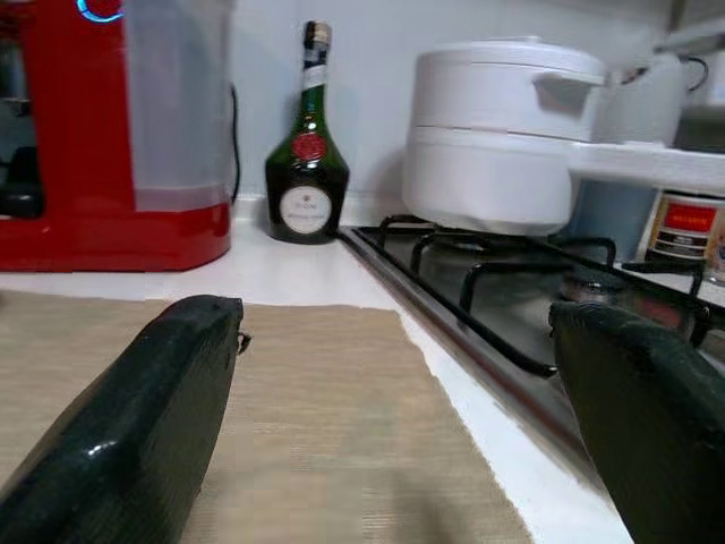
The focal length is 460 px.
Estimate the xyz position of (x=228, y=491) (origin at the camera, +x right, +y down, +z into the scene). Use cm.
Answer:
(-4.7, 7.9, 16.0)

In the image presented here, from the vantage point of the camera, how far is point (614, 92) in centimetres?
55.2

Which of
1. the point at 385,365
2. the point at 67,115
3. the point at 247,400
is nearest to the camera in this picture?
the point at 247,400

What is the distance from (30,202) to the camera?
36.2cm

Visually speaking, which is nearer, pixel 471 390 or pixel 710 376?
pixel 710 376

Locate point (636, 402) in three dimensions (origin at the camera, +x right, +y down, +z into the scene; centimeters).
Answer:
(4.3, 2.1, 7.0)

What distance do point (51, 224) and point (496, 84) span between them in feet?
1.292

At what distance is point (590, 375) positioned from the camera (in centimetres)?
8.5

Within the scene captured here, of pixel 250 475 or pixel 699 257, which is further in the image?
pixel 699 257

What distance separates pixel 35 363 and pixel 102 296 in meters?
0.112

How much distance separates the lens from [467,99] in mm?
427

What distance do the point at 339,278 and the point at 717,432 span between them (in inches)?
14.92

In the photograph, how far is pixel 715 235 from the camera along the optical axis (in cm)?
54.3

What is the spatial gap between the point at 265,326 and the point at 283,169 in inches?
10.57

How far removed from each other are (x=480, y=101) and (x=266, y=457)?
36.4cm

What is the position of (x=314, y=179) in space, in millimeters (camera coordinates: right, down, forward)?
(-53, -98, 521)

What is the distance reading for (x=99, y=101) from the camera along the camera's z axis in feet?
1.127

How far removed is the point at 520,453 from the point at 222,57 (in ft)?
1.263

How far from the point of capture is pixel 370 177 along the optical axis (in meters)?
0.654

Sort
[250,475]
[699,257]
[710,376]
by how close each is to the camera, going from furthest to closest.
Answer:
[699,257], [250,475], [710,376]

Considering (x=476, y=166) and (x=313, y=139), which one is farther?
(x=313, y=139)

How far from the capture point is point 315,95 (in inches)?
20.64

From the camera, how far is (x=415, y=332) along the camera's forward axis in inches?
12.52
